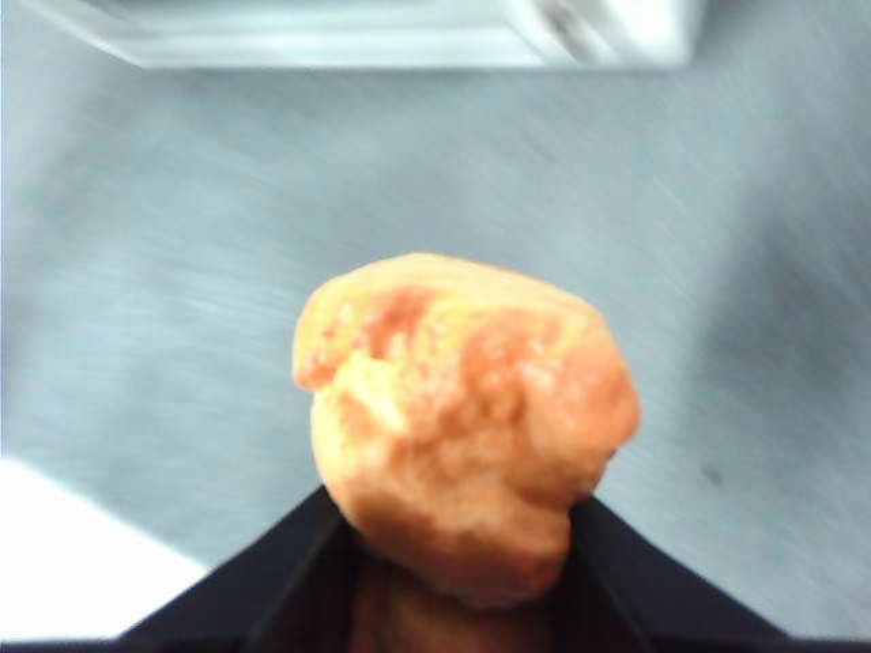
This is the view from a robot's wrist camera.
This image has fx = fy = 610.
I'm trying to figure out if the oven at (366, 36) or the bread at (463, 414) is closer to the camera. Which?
Comparing how far the oven at (366, 36) and the bread at (463, 414) are from the camera, the nearer is the bread.
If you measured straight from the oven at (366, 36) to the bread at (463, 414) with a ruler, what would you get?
The Euclidean distance from the oven at (366, 36) to the bread at (463, 414) measures 0.284 m.
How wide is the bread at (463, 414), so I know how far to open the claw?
The bread at (463, 414) is approximately 0.049 m in width.
